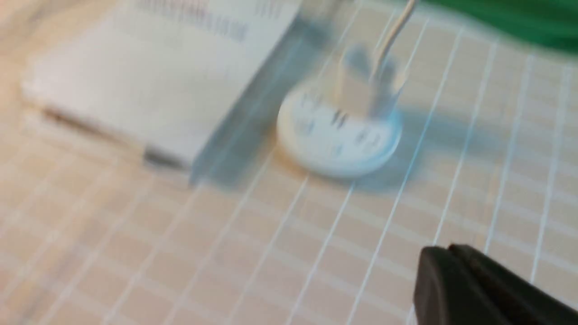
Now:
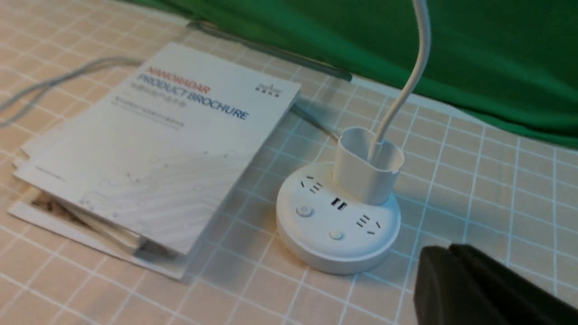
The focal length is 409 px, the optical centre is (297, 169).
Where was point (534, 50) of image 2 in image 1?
out of view
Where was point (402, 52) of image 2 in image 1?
out of view
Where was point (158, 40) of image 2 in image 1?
out of view
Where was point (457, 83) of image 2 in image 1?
out of view
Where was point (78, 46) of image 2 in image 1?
out of view
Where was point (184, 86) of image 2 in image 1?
out of view
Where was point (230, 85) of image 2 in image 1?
out of view
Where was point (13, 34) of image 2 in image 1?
out of view
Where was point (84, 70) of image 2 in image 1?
out of view
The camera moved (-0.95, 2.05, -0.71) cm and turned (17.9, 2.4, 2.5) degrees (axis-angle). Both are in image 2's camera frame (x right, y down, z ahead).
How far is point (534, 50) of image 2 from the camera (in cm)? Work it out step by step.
In image 1: out of view, so can't triangulate
Depth by eye ≈ 51.6 cm
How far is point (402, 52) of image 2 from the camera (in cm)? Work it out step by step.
In image 1: out of view, so can't triangulate
Depth by eye ≈ 57.8 cm
